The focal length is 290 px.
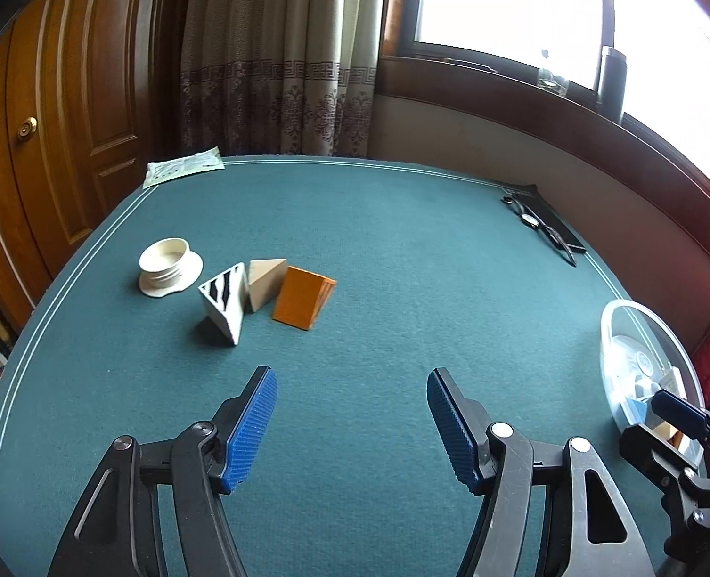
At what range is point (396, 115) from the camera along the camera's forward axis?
2.066 ft

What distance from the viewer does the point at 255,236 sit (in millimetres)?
284

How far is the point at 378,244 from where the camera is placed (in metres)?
0.294

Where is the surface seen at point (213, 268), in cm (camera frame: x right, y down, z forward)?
(-12.8, -1.9, 24.1)

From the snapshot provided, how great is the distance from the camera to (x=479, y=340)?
0.704 feet

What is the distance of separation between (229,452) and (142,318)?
0.188 metres

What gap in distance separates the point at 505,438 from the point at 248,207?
1.118 feet

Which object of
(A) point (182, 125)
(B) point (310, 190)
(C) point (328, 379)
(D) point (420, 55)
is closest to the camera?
(C) point (328, 379)

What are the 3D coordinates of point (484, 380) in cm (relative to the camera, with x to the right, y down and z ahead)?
(9.4, 6.6, 18.7)

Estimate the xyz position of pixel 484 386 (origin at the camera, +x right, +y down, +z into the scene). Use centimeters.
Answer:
(9.2, 6.9, 18.3)

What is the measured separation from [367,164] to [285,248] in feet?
0.923

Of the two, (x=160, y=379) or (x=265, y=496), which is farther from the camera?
(x=160, y=379)

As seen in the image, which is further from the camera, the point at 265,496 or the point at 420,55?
the point at 420,55

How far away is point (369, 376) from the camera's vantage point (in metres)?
0.183

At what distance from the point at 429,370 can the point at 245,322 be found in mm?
137

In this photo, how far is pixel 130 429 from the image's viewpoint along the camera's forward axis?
0.409 ft

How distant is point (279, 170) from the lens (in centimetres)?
41.7

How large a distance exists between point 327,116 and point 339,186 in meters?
0.332

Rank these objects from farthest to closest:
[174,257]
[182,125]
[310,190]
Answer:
1. [182,125]
2. [310,190]
3. [174,257]

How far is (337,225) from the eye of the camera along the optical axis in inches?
12.29

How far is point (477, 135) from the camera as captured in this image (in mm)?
546

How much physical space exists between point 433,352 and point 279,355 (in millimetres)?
109
